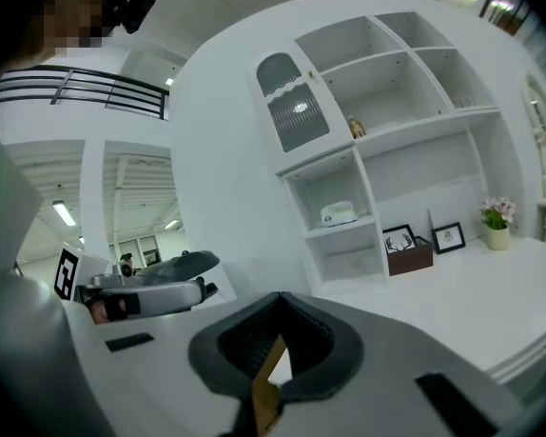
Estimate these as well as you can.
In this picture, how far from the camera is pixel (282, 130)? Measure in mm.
501

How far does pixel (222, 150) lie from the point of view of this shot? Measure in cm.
102.6

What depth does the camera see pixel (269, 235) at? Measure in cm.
89.2

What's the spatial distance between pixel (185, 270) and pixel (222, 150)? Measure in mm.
866

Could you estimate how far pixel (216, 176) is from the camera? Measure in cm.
108.3

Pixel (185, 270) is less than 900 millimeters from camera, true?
Yes.

